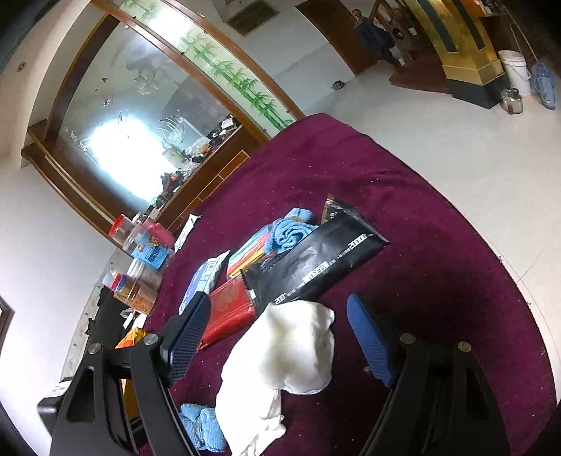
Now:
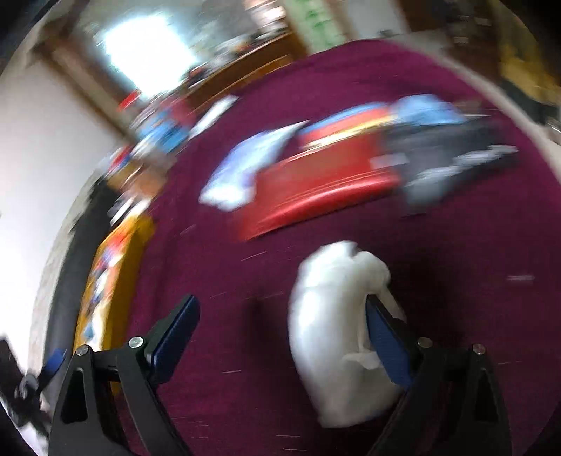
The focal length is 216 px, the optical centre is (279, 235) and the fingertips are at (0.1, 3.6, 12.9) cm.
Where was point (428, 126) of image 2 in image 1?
[277, 256]
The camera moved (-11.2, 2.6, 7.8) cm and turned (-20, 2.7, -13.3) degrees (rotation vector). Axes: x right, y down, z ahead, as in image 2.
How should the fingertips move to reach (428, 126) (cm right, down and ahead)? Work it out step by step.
Same point in image 1: (277, 256)
Lens distortion: too large to triangulate
Depth ≈ 11.0 cm
Right of the camera ≈ 10.4 cm
Down from the camera ≈ -7.6 cm
Offset = (right, down, depth) - fingertips = (10.4, -7.6, 11.0) - (0.1, 3.6, 12.9) = (10.3, -11.2, -1.9) cm
If I closed now, would that point be between the fingertips? no
